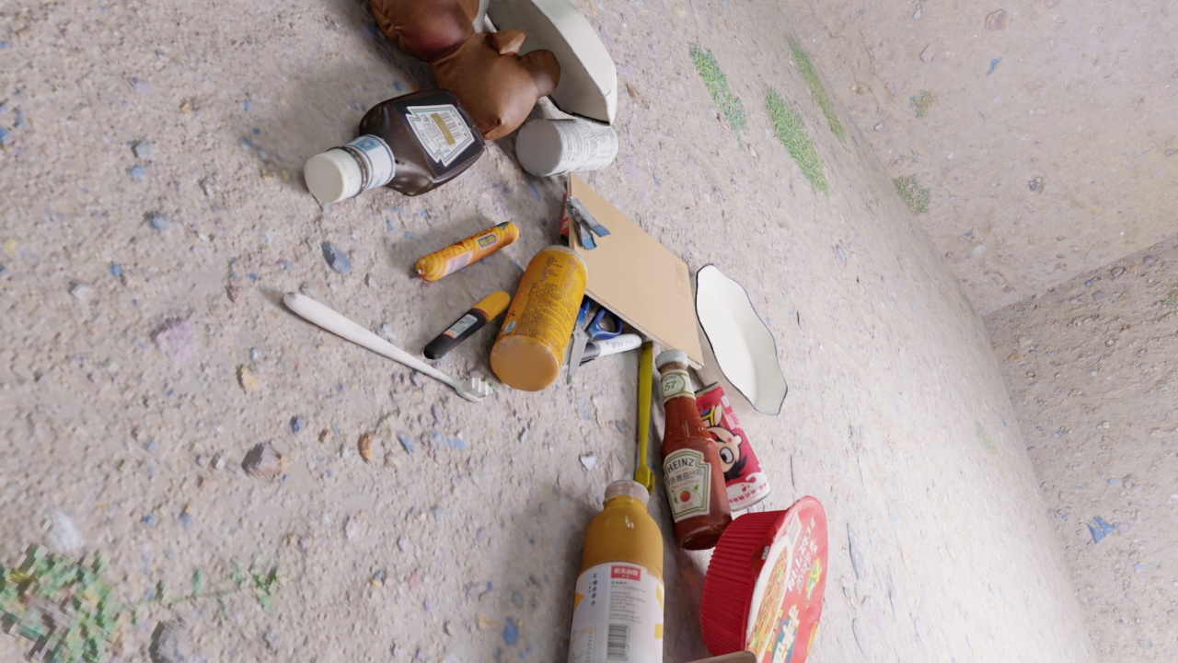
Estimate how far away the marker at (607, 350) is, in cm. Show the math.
Opposite edges: (581, 356), (642, 338)
Real size across the line of sight ≈ 6.3 cm
Size in the image = √((642 - 581)² + (356 - 338)²) = 64 px
Focal length ≈ 840 px
Depth = focal length × real size / size in the image = 840 × 6.3 / 64 = 82.7 cm
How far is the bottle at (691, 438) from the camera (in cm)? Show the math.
Opposite edges: (667, 350), (706, 550)
Real size across the line of sight ≈ 20.5 cm
Size in the image = √((706 - 667)² + (550 - 350)²) = 204 px
Depth = focal length × real size / size in the image = 840 × 20.5 / 204 = 84.4 cm
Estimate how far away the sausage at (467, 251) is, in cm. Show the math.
Opposite edges: (416, 274), (518, 229)
Real size across the line of sight ≈ 9.6 cm
Size in the image = √((518 - 416)² + (274 - 229)²) = 111 px
Depth = focal length × real size / size in the image = 840 × 9.6 / 111 = 72.6 cm
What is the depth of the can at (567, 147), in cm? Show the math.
Opposite edges: (514, 146), (619, 146)
Real size across the line of sight ≈ 11.4 cm
Size in the image = 619 - 514 = 105 px
Depth = focal length × real size / size in the image = 840 × 11.4 / 105 = 91.2 cm
